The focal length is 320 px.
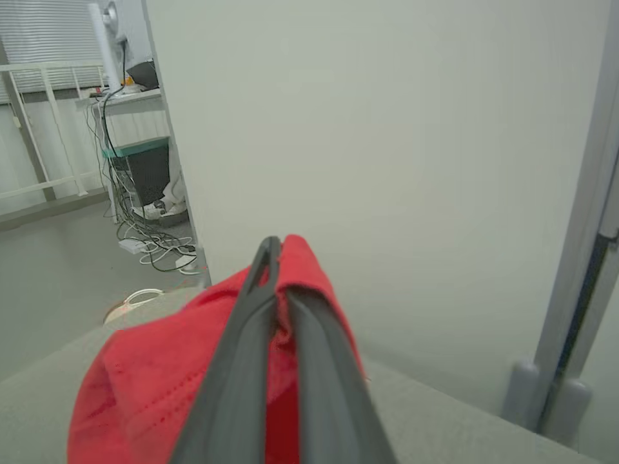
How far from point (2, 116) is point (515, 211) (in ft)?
10.24

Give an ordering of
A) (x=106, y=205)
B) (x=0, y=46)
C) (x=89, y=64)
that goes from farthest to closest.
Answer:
(x=106, y=205) → (x=89, y=64) → (x=0, y=46)

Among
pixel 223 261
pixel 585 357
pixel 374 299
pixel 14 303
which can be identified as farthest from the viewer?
pixel 14 303

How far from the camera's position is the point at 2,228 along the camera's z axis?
2.17m

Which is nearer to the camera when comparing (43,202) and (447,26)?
(447,26)

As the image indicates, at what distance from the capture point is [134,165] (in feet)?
6.36

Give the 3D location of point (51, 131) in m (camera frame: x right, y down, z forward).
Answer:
(-2.064, -0.809, 2.314)

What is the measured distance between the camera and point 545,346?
1.718ft

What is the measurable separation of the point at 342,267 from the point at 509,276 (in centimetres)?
32.2

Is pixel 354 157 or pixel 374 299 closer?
pixel 354 157

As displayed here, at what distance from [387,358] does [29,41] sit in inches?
119.97

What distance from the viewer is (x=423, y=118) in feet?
1.69

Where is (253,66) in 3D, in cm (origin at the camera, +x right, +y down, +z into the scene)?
(-12.7, -37.2, 69.0)

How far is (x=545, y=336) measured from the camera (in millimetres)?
519

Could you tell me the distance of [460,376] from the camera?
64.0cm

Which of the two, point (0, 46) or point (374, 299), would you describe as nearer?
point (374, 299)

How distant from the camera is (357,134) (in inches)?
23.40

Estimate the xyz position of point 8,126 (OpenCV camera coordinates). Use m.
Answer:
(-2.247, -0.788, 2.108)

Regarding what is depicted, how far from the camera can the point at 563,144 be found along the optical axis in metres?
0.42

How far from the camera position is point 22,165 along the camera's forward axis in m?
2.23

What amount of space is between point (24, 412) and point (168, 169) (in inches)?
77.48

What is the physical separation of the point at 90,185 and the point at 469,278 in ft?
9.60

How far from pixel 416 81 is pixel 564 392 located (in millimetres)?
558
